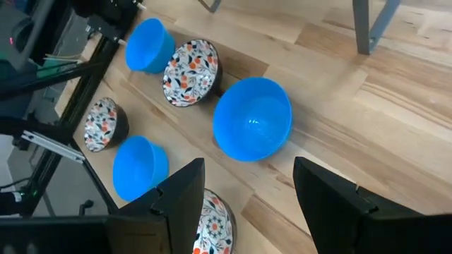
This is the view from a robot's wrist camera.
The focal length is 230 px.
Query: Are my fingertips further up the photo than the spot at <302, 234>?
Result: Yes.
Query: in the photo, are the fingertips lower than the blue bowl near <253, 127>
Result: Yes.
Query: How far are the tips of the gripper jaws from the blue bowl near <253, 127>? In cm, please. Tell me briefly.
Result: 25.2 cm away.
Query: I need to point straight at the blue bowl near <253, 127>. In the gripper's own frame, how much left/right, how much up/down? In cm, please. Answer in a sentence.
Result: You'd move 2.5 cm to the right and 6.9 cm down.
